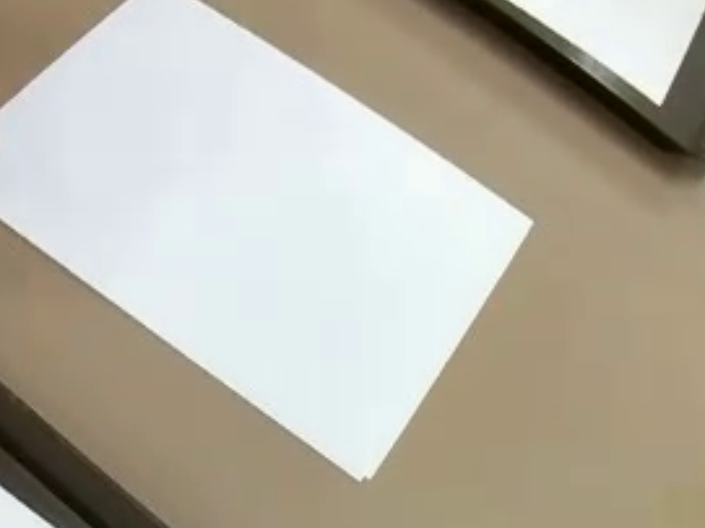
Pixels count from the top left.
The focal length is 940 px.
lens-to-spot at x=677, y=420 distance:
22.2in
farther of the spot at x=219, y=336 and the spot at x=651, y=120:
The spot at x=651, y=120
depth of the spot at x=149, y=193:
20.9in
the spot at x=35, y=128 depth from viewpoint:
20.9in
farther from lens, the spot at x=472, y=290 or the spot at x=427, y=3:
The spot at x=427, y=3
